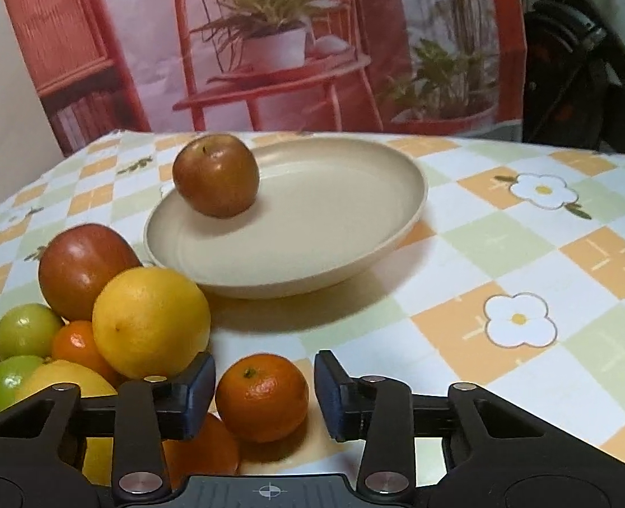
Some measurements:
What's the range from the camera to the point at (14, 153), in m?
0.991 metres
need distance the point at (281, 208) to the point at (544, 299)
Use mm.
194 millimetres
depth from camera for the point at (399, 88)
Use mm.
972 millimetres
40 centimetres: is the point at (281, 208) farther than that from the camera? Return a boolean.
False
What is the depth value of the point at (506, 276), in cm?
22.0 centimetres
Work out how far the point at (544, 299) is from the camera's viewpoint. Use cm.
20.0 centimetres
